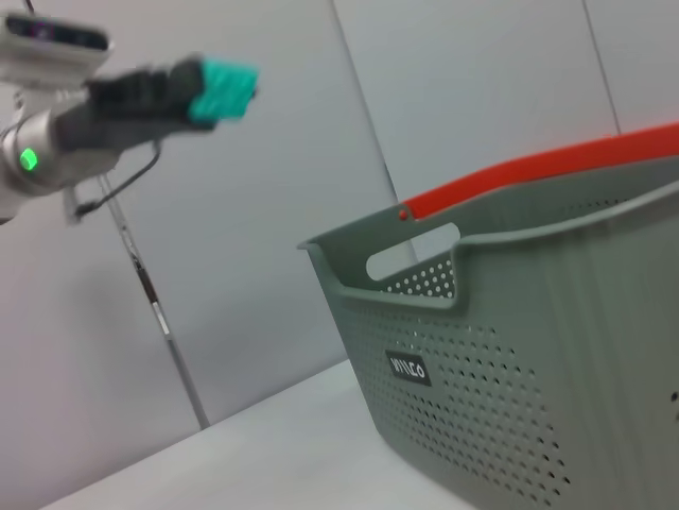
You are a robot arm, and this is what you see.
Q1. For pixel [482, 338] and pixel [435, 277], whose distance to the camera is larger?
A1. Farther: pixel [435, 277]

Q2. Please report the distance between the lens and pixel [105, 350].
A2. It's 78.8 cm away.

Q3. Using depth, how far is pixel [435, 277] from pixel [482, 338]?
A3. I get 30.7 cm.

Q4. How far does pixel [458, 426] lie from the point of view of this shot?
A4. Maybe 41.9 cm.

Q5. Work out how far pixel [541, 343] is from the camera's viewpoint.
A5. 31.4 cm or so.

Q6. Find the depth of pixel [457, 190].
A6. About 66.9 cm from the camera.

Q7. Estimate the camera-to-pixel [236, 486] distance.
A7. Roughly 62.3 cm.

